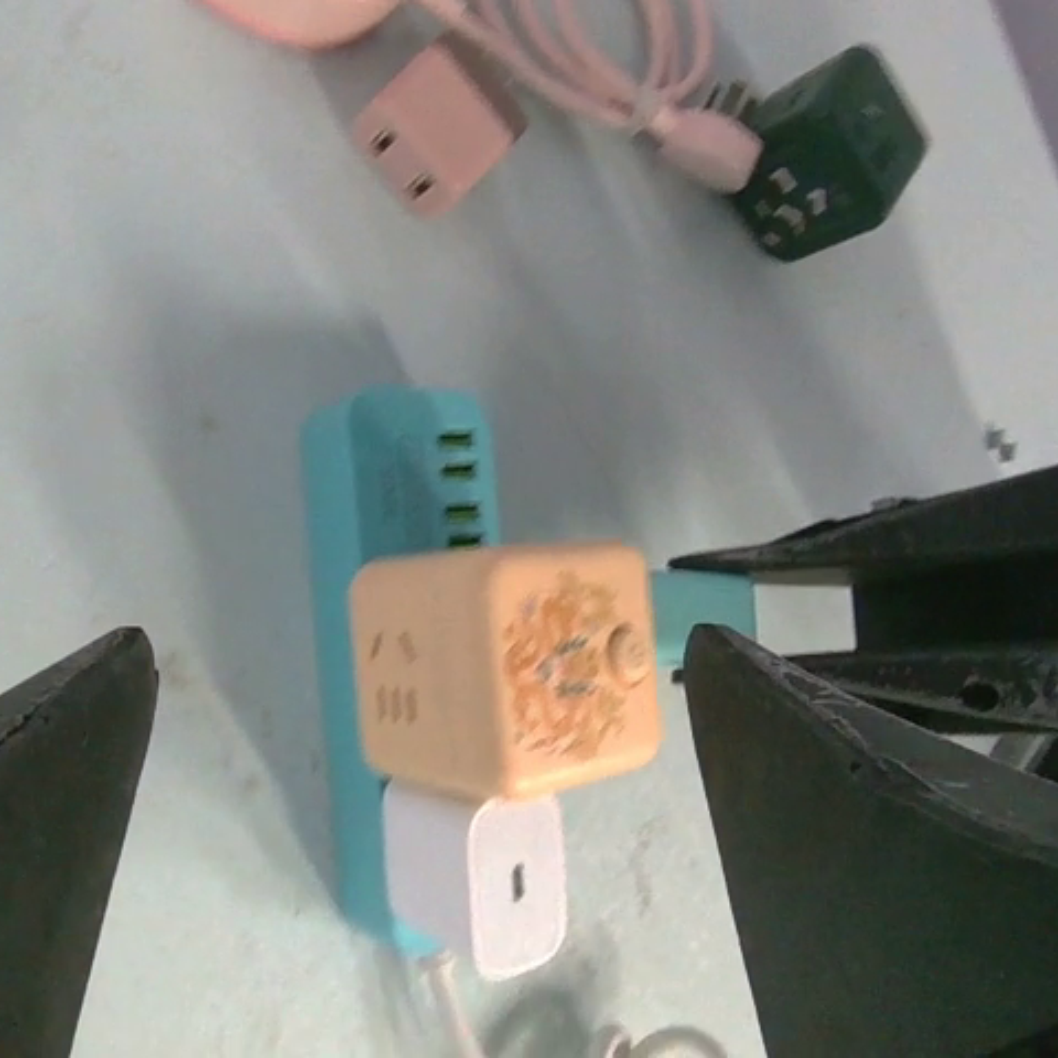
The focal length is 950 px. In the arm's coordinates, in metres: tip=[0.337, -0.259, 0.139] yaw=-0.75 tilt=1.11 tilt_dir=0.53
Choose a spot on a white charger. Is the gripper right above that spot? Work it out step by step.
White charger: pixel (470, 849)
Spot straight below the gripper: (181, 655)
Gap right in the picture ≈ 0.049 m
Gap up in the picture ≈ -0.045 m
Picture right, in the arm's axes = (cos(yaw), sin(yaw)) = (cos(-0.75), sin(-0.75)) = (0.732, -0.682)
Picture up, in the arm's axes = (-sin(yaw), cos(yaw)) = (0.682, 0.732)
Move = gap right × picture right + gap up × picture up = 0.049 × (0.732, -0.682) + (-0.045) × (0.682, 0.732) = (0.005, -0.066) m
Target = tip + move = (0.337, -0.259) + (0.005, -0.066) = (0.342, -0.325) m
Length of the move = √(0.005² + (-0.066)²) = 0.066 m
Lined up (within 0.02 m)? 0.066 ≥ 0.02, so no
